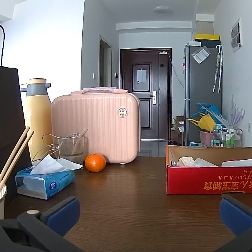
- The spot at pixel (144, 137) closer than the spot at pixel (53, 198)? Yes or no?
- no
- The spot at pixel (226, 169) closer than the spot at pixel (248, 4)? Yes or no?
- yes
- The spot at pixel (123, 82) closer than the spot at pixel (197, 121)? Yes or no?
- no
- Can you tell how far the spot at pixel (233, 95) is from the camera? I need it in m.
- 2.47 m
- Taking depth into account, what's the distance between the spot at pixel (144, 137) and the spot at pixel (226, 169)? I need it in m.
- 4.73 m
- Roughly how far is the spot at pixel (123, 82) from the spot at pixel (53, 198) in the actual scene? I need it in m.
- 4.80 m
